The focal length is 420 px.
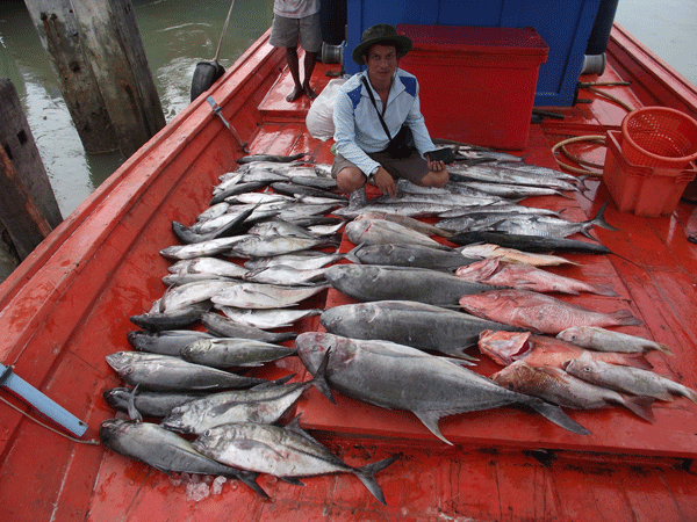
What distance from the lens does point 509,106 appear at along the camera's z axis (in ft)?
13.9

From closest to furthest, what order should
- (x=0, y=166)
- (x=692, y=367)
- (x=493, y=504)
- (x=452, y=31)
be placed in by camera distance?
(x=493, y=504), (x=692, y=367), (x=0, y=166), (x=452, y=31)

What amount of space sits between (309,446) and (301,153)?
3.40 m

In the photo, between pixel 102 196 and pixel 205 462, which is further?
pixel 102 196

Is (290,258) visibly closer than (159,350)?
No

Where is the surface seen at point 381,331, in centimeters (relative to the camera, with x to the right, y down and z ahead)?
(19, 40, 236)

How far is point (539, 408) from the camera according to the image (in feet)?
6.67

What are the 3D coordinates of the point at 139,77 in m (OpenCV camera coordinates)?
(-2.99, -2.64, 6.02)

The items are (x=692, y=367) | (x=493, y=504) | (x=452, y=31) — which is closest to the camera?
(x=493, y=504)

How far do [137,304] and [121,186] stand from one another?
41.7 inches

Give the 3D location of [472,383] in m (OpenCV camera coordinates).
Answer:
(0.62, 0.61, 2.09)

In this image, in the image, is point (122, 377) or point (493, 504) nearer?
point (493, 504)

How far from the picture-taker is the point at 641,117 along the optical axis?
3787 millimetres

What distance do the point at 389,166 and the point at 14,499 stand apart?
11.2 ft

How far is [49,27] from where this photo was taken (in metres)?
5.61

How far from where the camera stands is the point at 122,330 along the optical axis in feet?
9.27

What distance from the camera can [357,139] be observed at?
12.8 ft

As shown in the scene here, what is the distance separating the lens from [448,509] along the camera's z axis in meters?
2.03

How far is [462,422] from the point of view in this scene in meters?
2.11

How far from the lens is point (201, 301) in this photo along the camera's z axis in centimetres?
301

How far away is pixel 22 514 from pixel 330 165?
3.68 meters

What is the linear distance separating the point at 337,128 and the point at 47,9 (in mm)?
4840

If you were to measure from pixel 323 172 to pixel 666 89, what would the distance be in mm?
4418
